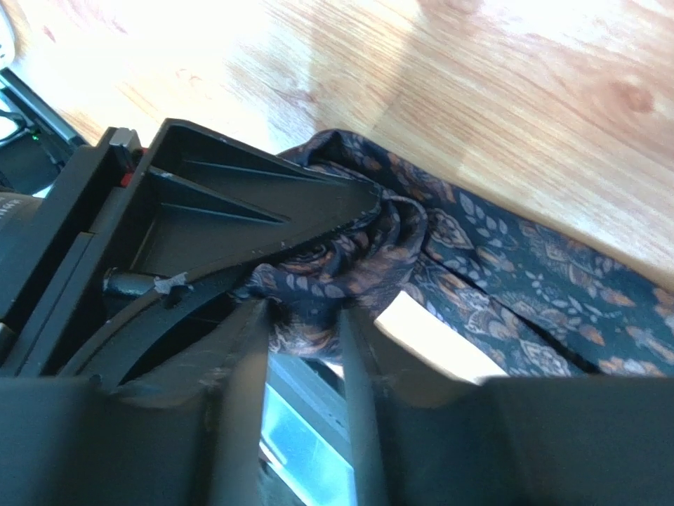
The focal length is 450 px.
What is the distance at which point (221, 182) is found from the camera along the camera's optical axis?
6.21 inches

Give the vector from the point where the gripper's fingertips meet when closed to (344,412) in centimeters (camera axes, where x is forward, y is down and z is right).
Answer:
(20.7, 10.9, 1.6)

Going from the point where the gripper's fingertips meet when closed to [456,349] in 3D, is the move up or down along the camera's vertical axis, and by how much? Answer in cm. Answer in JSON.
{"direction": "down", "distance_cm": 2.6}

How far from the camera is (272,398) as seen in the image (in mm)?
481

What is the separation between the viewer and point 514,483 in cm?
3.3

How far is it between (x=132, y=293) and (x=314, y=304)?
0.052 meters

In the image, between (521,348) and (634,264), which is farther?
(521,348)

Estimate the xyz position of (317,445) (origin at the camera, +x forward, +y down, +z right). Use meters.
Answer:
(0.467, 0.199, -0.021)

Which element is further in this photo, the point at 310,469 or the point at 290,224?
the point at 310,469

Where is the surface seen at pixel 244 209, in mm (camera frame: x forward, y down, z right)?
(148, -14, -31)

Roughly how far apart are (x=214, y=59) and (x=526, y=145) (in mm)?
140

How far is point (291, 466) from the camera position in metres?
0.650

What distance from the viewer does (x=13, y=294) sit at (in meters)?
0.111

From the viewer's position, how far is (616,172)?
114mm

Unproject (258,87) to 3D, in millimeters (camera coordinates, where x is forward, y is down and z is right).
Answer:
(188, -70, -33)

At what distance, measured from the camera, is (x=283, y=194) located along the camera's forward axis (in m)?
0.155

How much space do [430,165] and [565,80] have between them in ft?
0.163

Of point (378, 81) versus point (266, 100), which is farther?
point (266, 100)

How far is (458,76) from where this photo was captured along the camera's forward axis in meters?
0.126

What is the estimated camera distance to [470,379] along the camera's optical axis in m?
0.210

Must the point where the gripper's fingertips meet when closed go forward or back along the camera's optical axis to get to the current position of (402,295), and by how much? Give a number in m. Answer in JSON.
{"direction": "forward", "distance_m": 0.058}

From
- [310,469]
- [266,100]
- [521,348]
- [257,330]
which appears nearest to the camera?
[257,330]

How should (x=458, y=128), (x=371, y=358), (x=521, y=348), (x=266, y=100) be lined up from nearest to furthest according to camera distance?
1. (x=371, y=358)
2. (x=458, y=128)
3. (x=521, y=348)
4. (x=266, y=100)

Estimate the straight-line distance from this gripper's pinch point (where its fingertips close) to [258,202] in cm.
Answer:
3.8

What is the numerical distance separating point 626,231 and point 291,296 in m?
0.092

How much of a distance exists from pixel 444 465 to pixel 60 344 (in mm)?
99

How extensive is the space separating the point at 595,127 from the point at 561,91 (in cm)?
1.2
